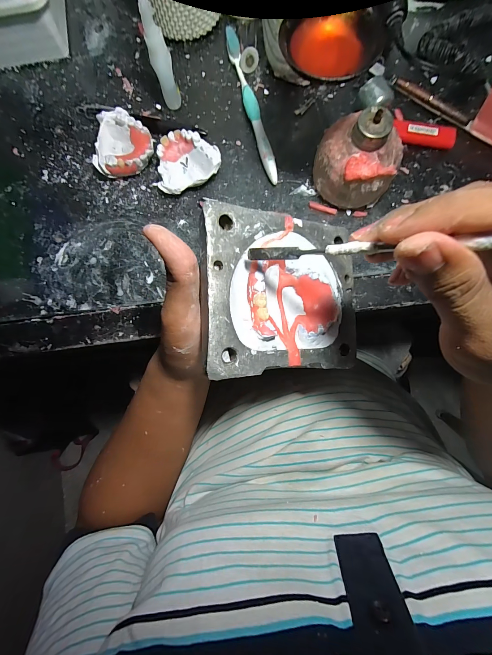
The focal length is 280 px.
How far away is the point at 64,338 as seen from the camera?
278 mm

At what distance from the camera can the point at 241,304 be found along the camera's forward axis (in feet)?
0.63

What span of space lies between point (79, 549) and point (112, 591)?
63 mm

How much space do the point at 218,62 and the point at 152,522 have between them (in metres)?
0.52

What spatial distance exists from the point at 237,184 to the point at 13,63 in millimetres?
294

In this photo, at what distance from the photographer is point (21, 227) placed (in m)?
0.29

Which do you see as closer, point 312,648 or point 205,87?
point 312,648

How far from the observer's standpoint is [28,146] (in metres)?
0.30

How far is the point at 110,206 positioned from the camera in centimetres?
29.3

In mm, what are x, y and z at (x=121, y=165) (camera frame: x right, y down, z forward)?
(-125, -163, 277)

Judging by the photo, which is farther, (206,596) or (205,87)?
(205,87)

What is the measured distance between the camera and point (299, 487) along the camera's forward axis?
238 millimetres

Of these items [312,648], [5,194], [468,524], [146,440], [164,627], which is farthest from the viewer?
[5,194]

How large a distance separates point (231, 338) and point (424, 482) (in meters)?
0.20

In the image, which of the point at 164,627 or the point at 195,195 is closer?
the point at 164,627

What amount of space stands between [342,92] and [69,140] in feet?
1.00

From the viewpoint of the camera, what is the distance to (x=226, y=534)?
20.1 cm

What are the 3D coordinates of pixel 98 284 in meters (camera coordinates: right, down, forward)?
(-0.151, -0.044, 0.282)

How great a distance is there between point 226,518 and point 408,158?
38.7 centimetres

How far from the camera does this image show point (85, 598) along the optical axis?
0.22m

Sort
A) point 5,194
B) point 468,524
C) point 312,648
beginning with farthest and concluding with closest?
point 5,194 > point 468,524 > point 312,648

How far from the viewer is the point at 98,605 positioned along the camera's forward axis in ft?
0.70

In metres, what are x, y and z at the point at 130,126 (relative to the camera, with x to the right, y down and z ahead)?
(-0.118, -0.205, 0.280)
